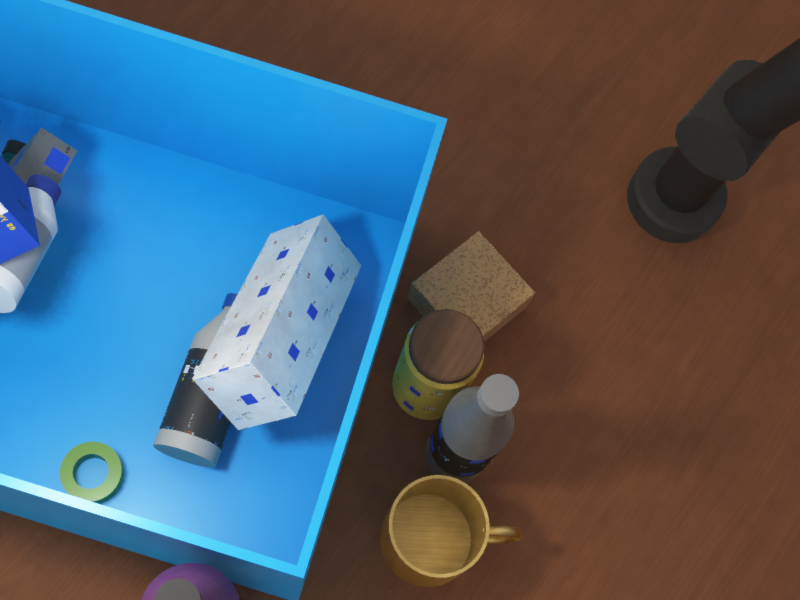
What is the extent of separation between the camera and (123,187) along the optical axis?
114.9 centimetres

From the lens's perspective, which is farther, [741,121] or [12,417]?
[12,417]

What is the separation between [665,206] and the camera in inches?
46.03

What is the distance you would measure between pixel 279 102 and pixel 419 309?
257 mm

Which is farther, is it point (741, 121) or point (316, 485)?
point (316, 485)

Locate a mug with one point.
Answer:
(438, 531)

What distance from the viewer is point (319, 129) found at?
1034mm

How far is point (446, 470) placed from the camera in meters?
1.043

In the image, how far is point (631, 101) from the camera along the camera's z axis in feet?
4.094

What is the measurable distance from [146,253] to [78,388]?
15.0 cm

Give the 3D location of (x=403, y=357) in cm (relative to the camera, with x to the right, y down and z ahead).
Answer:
(0.3, 5.1, 100.8)

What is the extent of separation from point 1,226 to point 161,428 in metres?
0.250

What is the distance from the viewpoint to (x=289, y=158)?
1106mm

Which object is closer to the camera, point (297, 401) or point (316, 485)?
point (297, 401)

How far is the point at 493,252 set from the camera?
3.680 ft

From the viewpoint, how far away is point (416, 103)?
121.9 cm

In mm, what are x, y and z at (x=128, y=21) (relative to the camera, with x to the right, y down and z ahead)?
(-232, -238, 966)

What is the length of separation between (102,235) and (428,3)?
44.4cm

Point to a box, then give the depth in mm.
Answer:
(279,325), 972 mm
